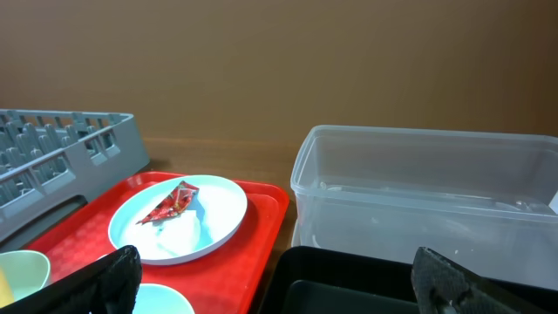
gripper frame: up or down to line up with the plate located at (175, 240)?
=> It's down in the gripper's frame.
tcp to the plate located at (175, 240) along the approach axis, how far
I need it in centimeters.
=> Approx. 20.8 centimeters.
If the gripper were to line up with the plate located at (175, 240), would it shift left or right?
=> Left for the plate located at (175, 240).
